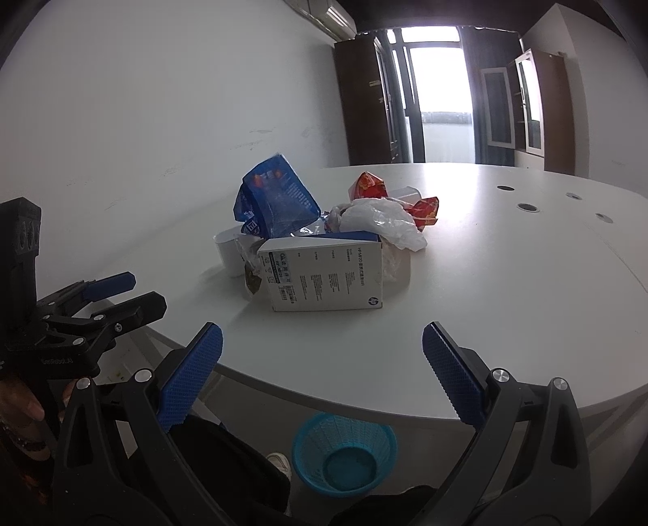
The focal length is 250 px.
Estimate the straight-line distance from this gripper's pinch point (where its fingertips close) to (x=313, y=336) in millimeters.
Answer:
105

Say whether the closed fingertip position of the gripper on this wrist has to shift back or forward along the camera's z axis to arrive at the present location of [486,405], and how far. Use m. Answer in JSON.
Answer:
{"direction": "back", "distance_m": 0.071}

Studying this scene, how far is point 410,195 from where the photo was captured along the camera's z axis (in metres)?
0.406

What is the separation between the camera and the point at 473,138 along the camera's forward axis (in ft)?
8.835

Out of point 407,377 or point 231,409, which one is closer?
point 407,377

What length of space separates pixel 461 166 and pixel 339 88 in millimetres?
1803

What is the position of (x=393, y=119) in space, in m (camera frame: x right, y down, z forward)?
(0.820, -1.567, 2.459)

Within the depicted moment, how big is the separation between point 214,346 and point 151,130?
92.2 cm

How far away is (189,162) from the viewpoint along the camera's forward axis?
83.1 centimetres

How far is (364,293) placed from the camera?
23.9 centimetres

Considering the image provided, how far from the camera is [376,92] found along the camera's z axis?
1975 millimetres

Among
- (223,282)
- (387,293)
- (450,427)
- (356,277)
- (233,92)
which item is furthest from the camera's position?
(233,92)

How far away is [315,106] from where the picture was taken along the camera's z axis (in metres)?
1.712

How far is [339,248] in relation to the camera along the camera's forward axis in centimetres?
22.1

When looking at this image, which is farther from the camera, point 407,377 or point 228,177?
point 228,177

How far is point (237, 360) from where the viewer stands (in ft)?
0.683

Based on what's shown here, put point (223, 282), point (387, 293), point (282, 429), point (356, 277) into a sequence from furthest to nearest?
1. point (282, 429)
2. point (223, 282)
3. point (387, 293)
4. point (356, 277)

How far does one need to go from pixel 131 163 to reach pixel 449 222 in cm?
92.5

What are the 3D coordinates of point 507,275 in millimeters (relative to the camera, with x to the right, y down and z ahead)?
(228, 23, 244)

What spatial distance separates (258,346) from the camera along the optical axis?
8.79 inches

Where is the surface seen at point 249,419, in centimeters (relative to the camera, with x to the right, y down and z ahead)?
(-28.9, 65.2, 80.9)

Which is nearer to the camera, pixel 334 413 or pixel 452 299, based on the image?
pixel 334 413

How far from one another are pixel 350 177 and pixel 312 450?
3.087ft

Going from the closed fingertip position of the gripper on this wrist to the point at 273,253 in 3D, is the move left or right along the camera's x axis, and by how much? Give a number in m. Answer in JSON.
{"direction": "left", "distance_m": 0.047}

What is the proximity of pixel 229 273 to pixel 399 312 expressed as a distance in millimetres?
239

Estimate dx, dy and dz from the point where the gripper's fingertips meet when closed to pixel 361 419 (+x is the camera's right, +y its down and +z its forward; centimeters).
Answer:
(2.9, 8.8, 2.9)

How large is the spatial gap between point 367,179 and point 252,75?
120.6 centimetres
